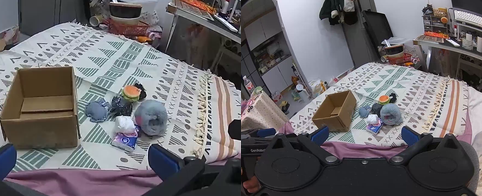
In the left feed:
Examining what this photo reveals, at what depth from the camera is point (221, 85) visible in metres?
0.769

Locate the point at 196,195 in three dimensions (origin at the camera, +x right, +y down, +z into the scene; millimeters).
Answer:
(30, 35, 65)

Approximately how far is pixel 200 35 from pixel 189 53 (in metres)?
0.130

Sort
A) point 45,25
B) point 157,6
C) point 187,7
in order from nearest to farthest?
point 187,7
point 157,6
point 45,25

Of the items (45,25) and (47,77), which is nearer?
(47,77)

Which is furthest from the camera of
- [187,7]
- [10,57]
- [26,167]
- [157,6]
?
[157,6]

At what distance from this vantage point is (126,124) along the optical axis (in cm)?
45.9

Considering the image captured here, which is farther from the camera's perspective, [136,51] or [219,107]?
[136,51]

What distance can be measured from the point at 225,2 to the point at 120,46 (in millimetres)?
697

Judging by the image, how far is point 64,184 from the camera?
34.9 centimetres

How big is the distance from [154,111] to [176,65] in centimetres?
41.7

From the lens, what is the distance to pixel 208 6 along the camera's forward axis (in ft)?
3.022

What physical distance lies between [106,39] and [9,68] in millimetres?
444

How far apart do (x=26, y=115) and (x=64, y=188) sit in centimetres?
23.2

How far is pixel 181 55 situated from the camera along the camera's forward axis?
1214 mm

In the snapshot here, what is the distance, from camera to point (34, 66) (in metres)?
0.631

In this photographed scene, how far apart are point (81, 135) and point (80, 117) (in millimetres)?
60

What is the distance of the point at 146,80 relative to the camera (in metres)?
0.689

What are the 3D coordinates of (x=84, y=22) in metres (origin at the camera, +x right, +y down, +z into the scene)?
(-0.194, -0.425, 1.075)

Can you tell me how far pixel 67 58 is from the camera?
2.361 ft

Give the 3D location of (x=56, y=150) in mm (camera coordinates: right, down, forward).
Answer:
(-137, 114, 415)

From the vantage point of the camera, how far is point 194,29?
1100 mm

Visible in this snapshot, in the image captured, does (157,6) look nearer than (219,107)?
No
